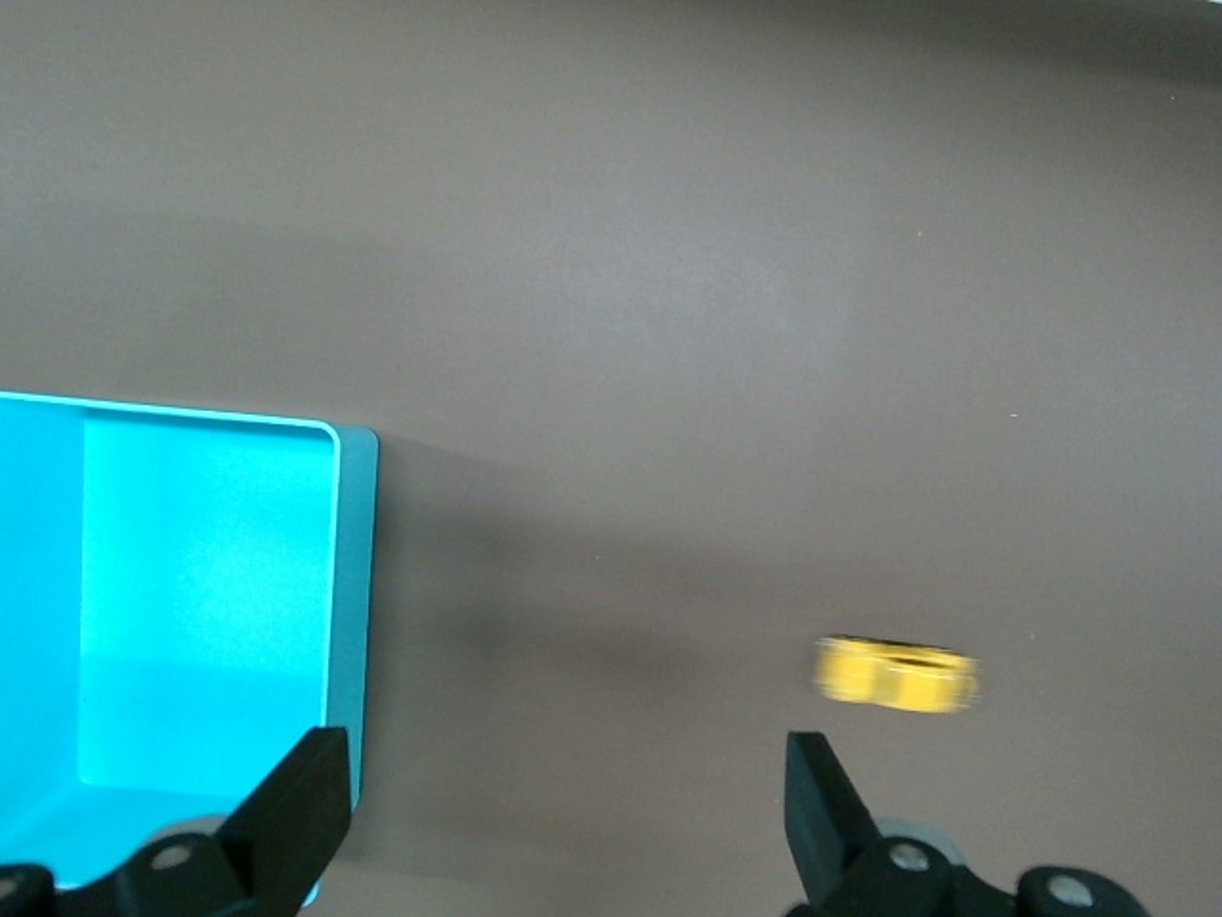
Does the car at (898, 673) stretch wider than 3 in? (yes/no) no
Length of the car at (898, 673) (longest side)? It's about 5.0 in long.
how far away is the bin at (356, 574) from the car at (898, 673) Estimated: 16.3 in.
